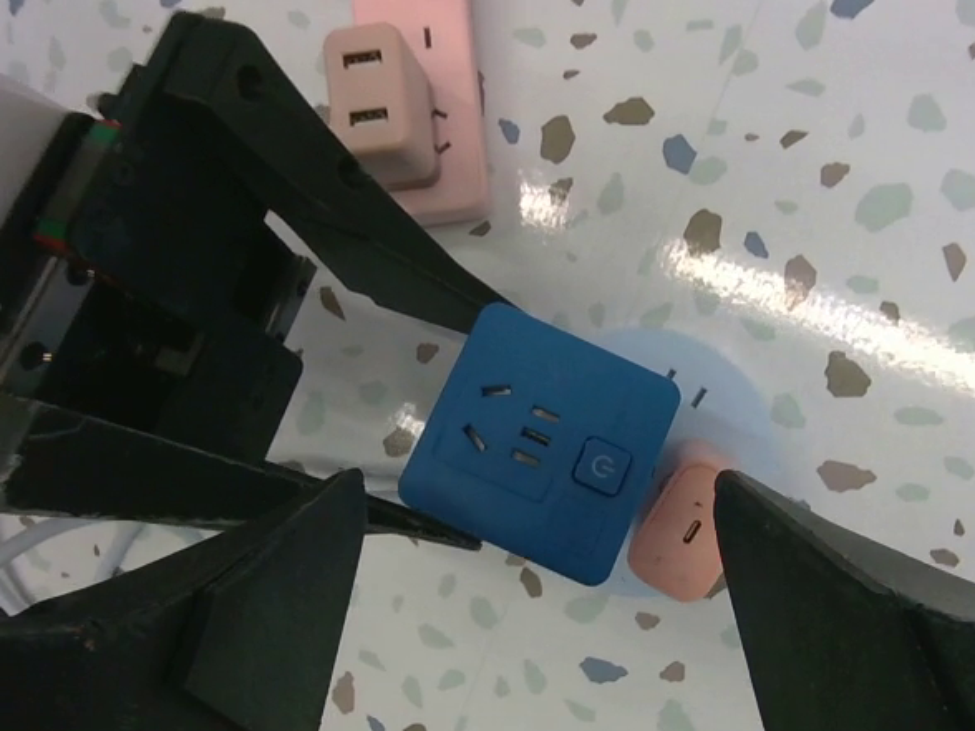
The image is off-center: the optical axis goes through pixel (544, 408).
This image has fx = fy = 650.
(1) Output the position of the pink power strip minus the position of the fingertips, along camera axes x right, y down, z forward, in centimetres.
Solution: (-3.9, -16.2, 9.4)
(2) Give the vector from the gripper fingertips to the blue cube socket in centimetres, in the camera frame with x right, y down, z forward.
Solution: (0.2, -1.3, 2.1)
